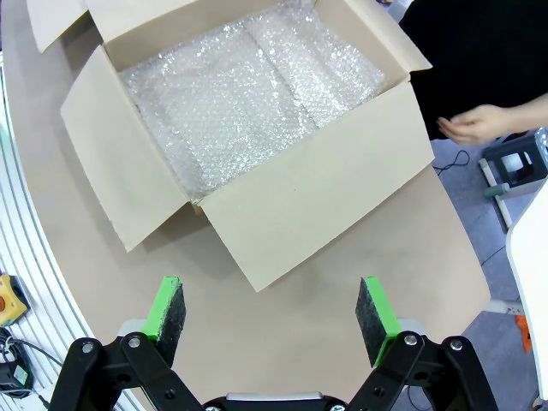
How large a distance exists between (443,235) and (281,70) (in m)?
0.382

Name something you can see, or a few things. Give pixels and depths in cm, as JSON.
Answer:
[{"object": "bubble wrap sheet", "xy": [248, 86], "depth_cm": 44.6}]

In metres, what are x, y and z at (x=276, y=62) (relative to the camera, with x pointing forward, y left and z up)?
(0.442, -0.004, 0.230)

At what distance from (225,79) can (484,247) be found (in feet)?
5.492

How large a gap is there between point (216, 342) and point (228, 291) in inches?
2.86

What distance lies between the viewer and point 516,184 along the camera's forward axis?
1.418 m

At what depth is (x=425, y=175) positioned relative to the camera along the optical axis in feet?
1.607

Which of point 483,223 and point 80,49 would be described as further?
point 483,223

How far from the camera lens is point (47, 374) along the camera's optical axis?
439 mm

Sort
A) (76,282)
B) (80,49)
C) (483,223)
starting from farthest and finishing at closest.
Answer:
(483,223)
(80,49)
(76,282)

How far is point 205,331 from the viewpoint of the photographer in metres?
0.390

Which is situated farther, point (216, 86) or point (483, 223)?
point (483, 223)

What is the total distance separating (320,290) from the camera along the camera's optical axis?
0.426 m

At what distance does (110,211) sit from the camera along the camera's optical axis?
349mm

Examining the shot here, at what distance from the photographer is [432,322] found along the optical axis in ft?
1.481

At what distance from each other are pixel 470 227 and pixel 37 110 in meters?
1.839

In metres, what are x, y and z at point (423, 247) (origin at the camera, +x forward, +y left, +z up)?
(0.467, -0.244, -0.058)

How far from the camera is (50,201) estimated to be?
1.227 ft
